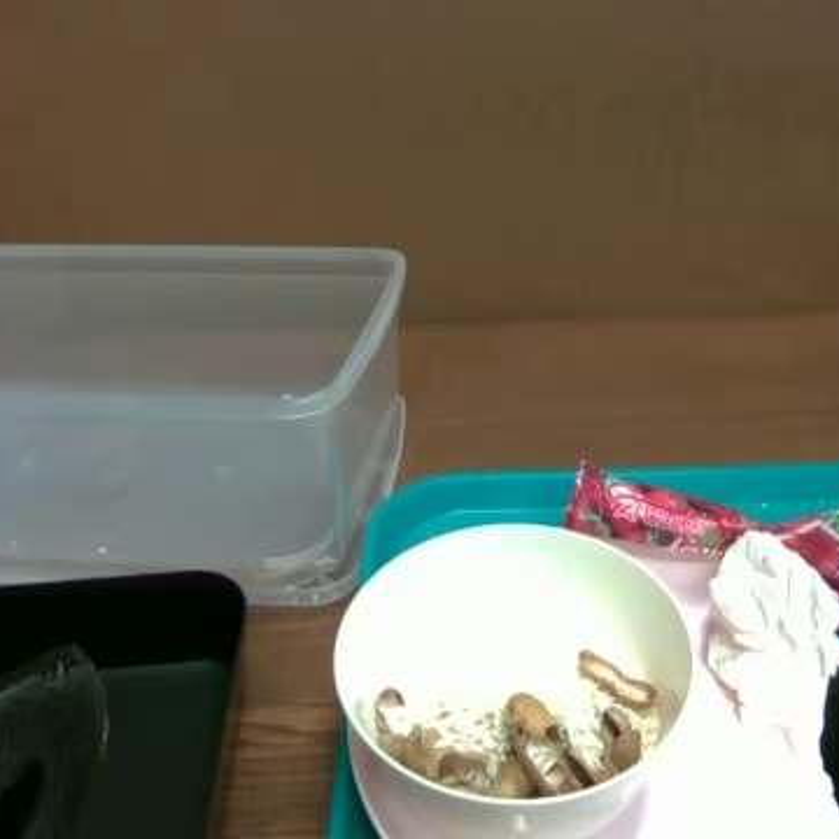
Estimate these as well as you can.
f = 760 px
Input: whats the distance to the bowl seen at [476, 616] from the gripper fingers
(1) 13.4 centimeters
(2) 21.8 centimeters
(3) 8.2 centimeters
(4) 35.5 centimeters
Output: (2)
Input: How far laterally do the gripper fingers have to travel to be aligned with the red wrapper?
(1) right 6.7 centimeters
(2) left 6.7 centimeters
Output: (1)
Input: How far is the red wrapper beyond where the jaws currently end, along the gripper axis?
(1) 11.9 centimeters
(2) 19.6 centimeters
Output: (2)
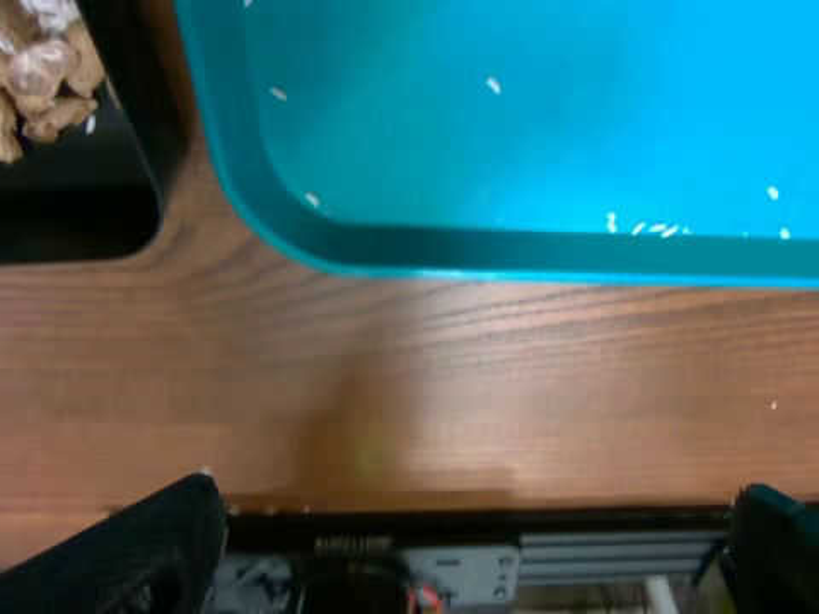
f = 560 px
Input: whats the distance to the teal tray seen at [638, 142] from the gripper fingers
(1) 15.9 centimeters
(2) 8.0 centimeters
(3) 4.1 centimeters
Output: (1)
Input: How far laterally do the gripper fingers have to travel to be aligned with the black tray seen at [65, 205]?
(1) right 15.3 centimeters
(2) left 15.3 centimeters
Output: (2)
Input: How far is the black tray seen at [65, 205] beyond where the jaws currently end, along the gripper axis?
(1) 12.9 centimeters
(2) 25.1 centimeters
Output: (1)
